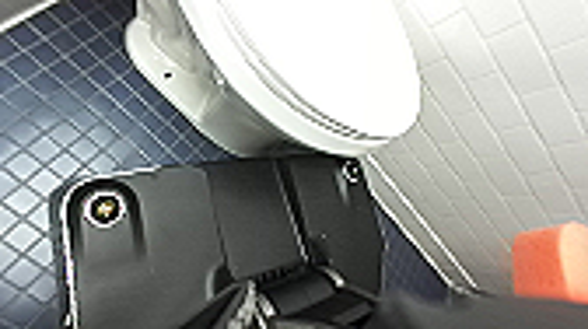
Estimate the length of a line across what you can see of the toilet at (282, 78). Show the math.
Actual size ≈ 66.2 cm
Edge pixels: (148, 78), (418, 78)
Size in the image = 418 - 148 = 270 px
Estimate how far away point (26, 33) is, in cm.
69.4
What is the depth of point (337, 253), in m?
0.696
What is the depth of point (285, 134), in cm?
56.7
